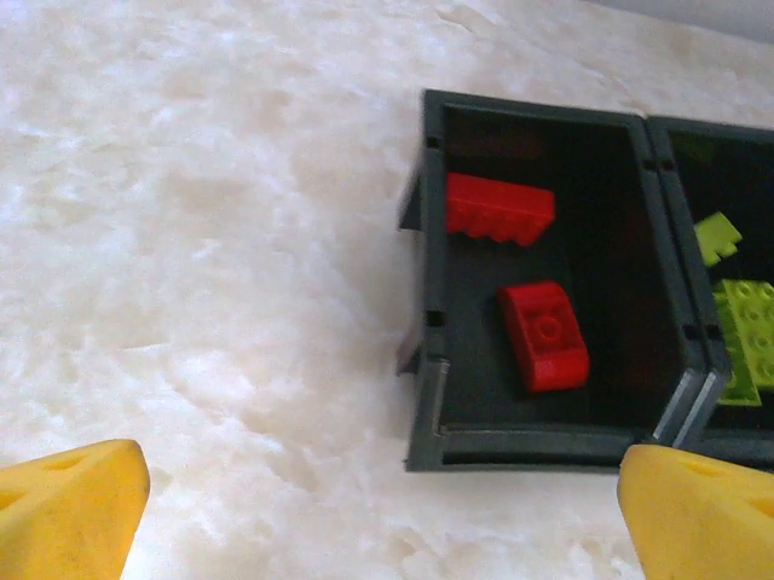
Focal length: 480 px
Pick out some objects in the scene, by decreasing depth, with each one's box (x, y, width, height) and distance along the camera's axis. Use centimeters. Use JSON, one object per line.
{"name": "lime green toy brick", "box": [694, 213, 49, 54], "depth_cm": 28.3}
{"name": "black plastic bin", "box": [647, 117, 127, 352], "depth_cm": 27.5}
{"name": "lime green toy brick", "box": [715, 280, 59, 126], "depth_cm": 27.4}
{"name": "red toy brick", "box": [446, 173, 109, 73], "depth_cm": 27.2}
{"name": "black plastic bin", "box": [400, 91, 314, 380], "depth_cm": 25.8}
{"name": "red toy brick", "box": [497, 282, 93, 111], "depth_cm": 25.2}

